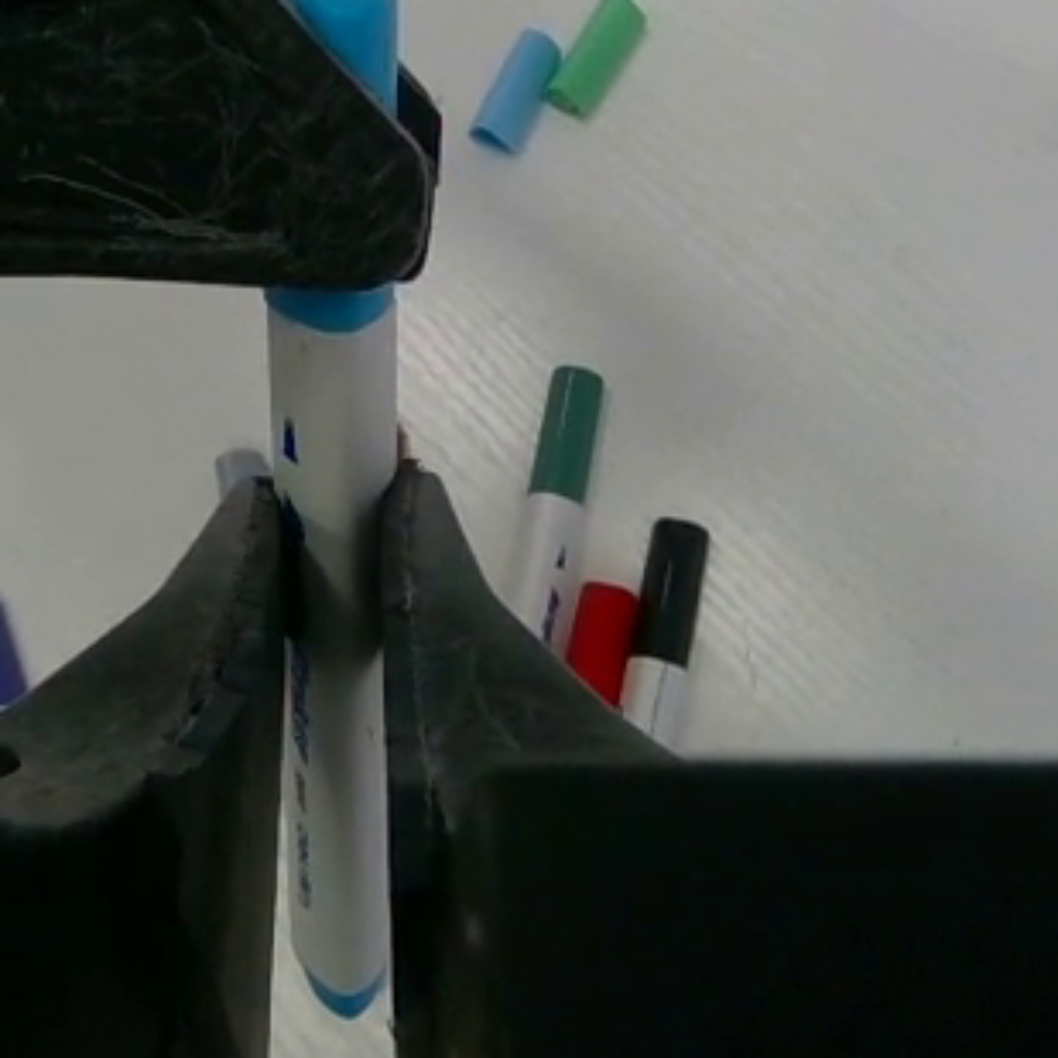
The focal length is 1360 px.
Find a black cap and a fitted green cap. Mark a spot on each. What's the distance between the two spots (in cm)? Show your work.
Black cap: pixel (676, 559), depth ≈ 28.6 cm
Fitted green cap: pixel (576, 392), depth ≈ 30.5 cm
Difference in the image plane ≈ 3.9 cm
Depth difference = 30.5 - 28.6 = 1.9 cm
Straight-line distance = sqrt(difference in the image plane^2 + depth difference^2) = sqrt(3.9^2 + 1.9^2) = 4.3 cm
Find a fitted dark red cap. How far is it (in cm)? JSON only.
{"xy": [600, 638], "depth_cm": 28.4}
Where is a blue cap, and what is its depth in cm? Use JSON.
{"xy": [508, 114], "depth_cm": 33.5}
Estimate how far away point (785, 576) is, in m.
0.28
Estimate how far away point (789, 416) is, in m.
0.29
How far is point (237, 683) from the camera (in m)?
0.09
